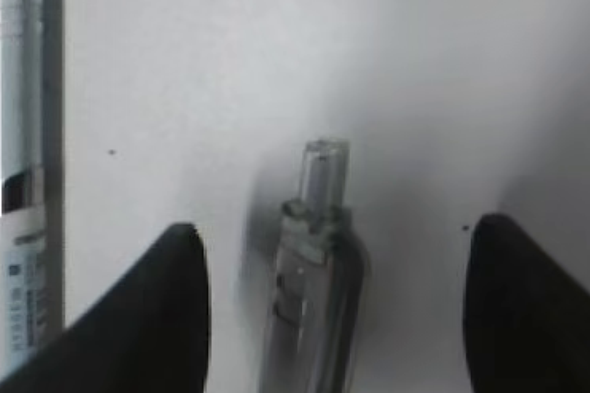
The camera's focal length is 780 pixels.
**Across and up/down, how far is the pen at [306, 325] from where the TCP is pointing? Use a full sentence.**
Pointing the fingers straight at the pen at [306, 325] calls for a shift of 0.005 metres left and 0.009 metres down.

